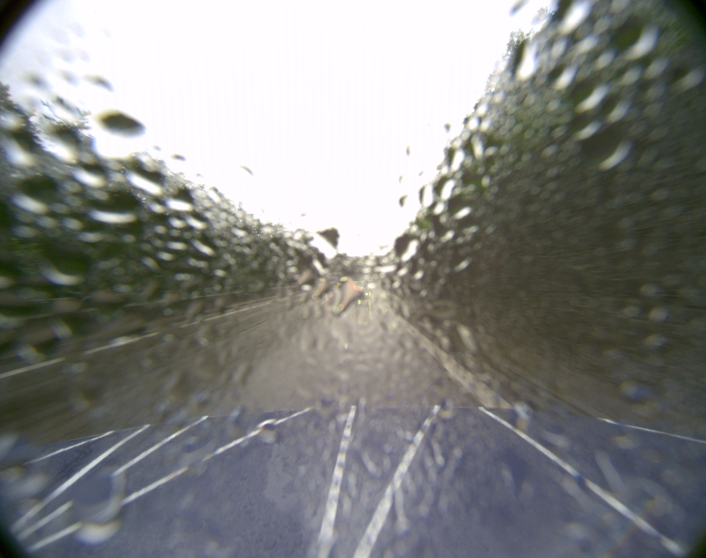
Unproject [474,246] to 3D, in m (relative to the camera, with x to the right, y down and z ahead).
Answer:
(3.72, -1.09, 7.66)

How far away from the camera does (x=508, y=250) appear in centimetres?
580

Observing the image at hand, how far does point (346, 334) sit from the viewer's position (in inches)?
298

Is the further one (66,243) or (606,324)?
(66,243)

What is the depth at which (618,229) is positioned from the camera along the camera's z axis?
3400mm

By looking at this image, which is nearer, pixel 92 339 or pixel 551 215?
pixel 551 215

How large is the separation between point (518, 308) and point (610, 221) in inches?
79.0

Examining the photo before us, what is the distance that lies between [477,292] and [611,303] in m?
3.64

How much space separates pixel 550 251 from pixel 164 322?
41.7ft

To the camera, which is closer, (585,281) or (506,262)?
(585,281)

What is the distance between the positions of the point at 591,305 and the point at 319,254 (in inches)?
2926

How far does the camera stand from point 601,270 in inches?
138

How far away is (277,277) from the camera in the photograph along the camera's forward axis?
44.8 metres

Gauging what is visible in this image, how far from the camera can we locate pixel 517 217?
19.1ft

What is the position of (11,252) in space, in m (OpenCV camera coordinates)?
(-15.05, -1.27, 10.87)

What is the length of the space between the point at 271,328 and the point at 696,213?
9382 mm

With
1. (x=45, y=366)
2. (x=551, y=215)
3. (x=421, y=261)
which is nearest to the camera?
(x=551, y=215)

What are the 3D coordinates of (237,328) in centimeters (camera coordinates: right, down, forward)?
(-428, 170, 910)

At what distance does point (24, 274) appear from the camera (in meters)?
11.2

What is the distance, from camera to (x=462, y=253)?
854cm

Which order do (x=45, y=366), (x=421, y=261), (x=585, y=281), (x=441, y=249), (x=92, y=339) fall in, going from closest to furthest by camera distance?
(x=585, y=281), (x=45, y=366), (x=92, y=339), (x=441, y=249), (x=421, y=261)

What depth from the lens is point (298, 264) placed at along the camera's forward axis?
207 ft

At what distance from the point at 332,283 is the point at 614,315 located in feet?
105
